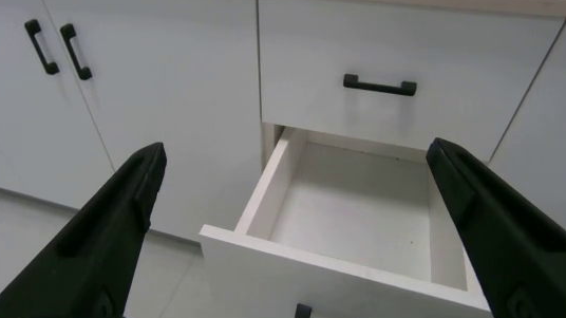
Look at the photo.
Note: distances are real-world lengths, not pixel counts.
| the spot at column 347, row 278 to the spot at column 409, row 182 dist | 0.407m |
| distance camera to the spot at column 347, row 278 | 0.397m |
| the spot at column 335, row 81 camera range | 0.536m |
